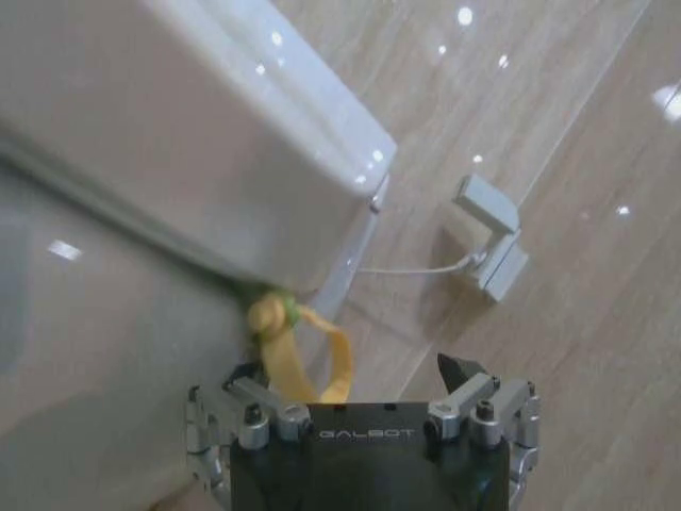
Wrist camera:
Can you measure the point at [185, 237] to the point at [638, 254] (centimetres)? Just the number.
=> 54.4
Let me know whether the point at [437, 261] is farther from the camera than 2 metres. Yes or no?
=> no
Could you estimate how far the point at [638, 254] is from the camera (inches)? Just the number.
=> 17.5
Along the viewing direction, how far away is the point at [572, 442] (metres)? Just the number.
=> 0.387
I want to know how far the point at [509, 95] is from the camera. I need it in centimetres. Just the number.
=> 78.5
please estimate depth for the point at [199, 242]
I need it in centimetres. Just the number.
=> 12.9
